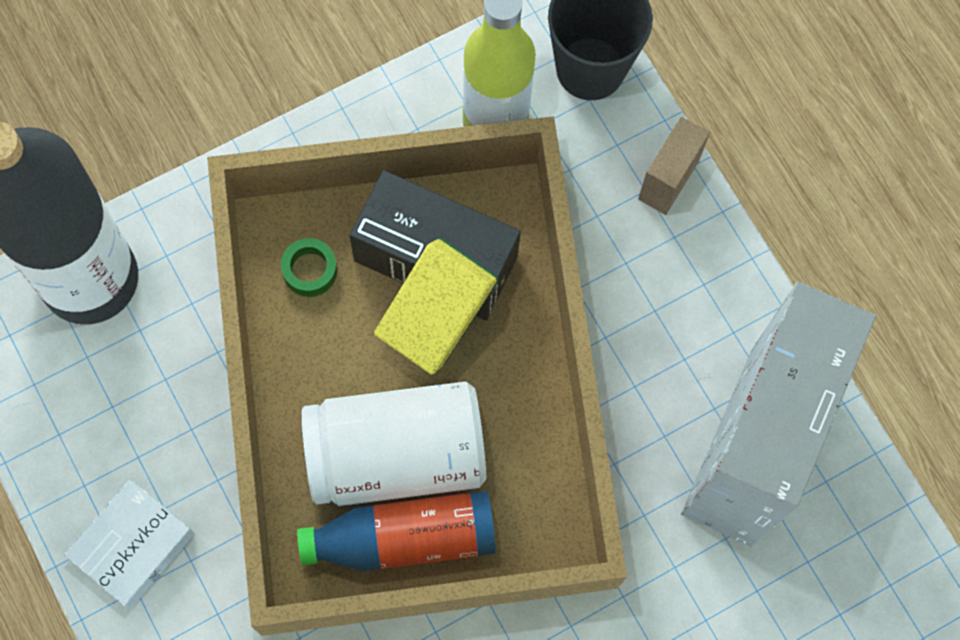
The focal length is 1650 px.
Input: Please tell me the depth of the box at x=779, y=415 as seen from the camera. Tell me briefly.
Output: Maybe 1.23 meters.
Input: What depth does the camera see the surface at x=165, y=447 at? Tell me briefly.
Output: The camera is 1.42 meters from the surface at x=165, y=447.
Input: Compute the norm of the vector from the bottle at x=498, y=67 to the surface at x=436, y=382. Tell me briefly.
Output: 0.28 meters
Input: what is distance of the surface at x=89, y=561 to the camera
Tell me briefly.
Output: About 1.36 meters.
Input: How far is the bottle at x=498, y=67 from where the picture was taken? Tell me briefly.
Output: Depth: 1.35 meters.
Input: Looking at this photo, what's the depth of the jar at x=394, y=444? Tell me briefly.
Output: 1.33 meters.
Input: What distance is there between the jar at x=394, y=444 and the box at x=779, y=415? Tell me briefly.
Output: Somewhere around 0.31 meters.
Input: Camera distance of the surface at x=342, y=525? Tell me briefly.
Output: 1.35 meters.
